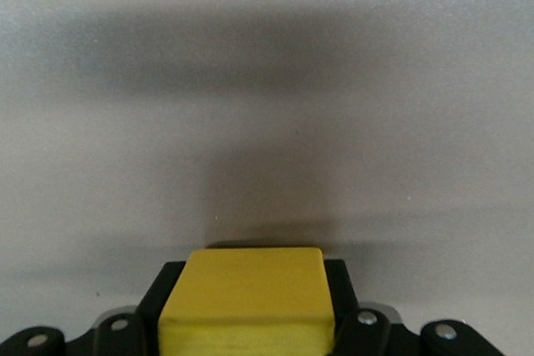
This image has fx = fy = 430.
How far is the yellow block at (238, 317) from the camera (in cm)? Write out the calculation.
Actual span ≈ 4.6 cm
Opposite edges: (159, 317), (333, 317)
Span in the image = 333 - 159 = 174 px
Distance from the camera = focal length · actual span / span in the image = 430 · 4.6 / 174 = 11.4 cm
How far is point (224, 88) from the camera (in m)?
0.148
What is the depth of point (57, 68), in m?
0.151
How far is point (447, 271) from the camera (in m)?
0.161
